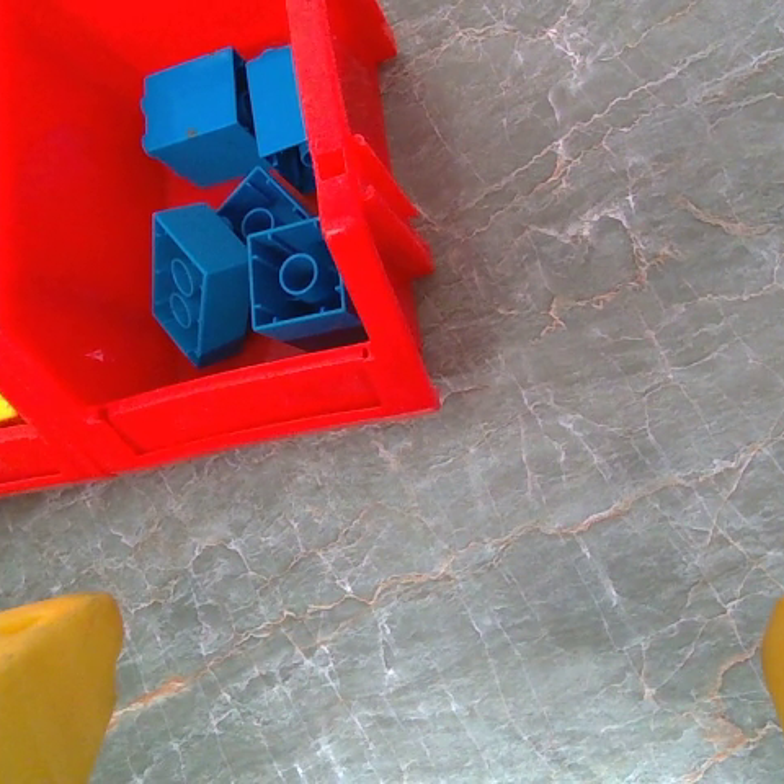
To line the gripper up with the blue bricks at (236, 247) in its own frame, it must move 2.1 centimetres up.
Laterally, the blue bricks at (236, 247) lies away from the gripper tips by 6.9 centimetres left.
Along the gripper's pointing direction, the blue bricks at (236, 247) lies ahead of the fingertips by 14.3 centimetres.
